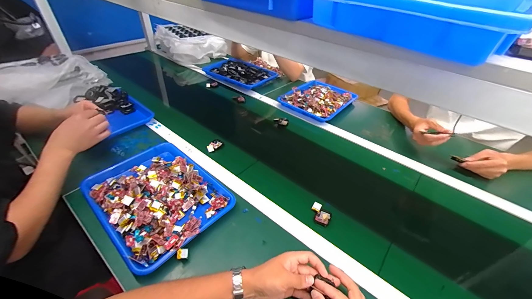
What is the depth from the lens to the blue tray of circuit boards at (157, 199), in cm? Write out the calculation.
Edge pixels: (121, 256), (228, 189)
Actual size across the view: about 31.7 cm
Size in the image = sqrt((228 - 121)^2 + (256 - 189)^2) = 126 px
Focal length: about 230 px
Depth = focal length * actual size / size in the image = 230 * 31.7 / 126 = 57.9 cm
